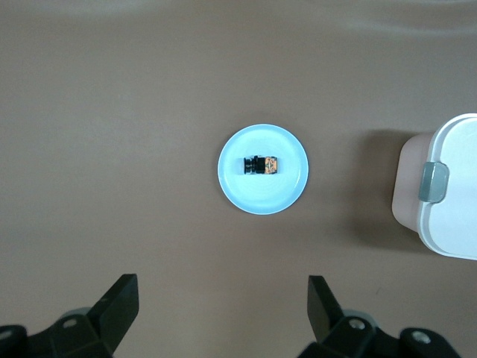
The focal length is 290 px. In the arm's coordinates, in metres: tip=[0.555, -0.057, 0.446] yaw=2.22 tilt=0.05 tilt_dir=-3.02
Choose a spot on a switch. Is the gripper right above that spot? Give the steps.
Switch: pixel (261, 165)
Where the gripper would land: (231, 201)
Gap right in the picture ≈ 0.063 m
Gap up in the picture ≈ 0.076 m
Picture right, in the arm's axes = (cos(yaw), sin(yaw)) = (cos(2.22), sin(2.22)) = (-0.605, 0.797)
Picture up, in the arm's axes = (-sin(yaw), cos(yaw)) = (-0.797, -0.605)
Move = gap right * picture right + gap up * picture up = 0.063 * (-0.605, 0.797) + 0.076 * (-0.797, -0.605) = (-0.099, 0.004) m
Target = tip + move = (0.555, -0.057) + (-0.099, 0.004) = (0.456, -0.053) m
Length of the move = sqrt((-0.099)^2 + 0.004^2) = 0.099 m
Lined up (within 0.02 m)? 0.099 >= 0.02, so no
